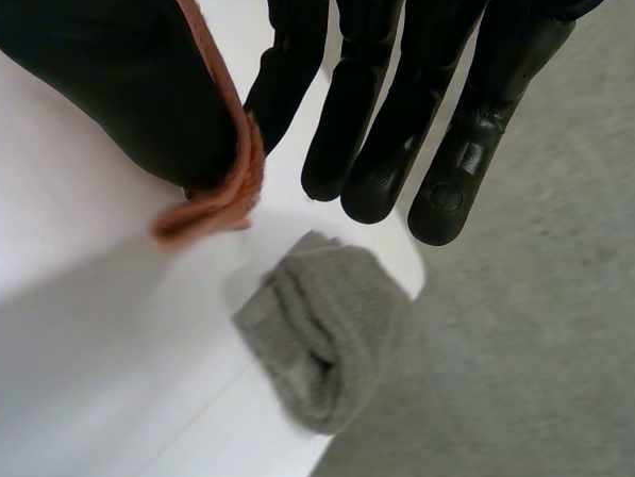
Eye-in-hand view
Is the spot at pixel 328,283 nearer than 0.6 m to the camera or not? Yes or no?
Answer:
Yes.
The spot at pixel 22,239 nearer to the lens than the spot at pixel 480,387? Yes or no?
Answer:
Yes.
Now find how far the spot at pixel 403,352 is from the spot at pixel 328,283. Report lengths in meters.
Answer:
roughly 0.555 m
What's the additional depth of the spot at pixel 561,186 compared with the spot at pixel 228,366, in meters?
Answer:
The spot at pixel 561,186 is 0.258 m farther back.
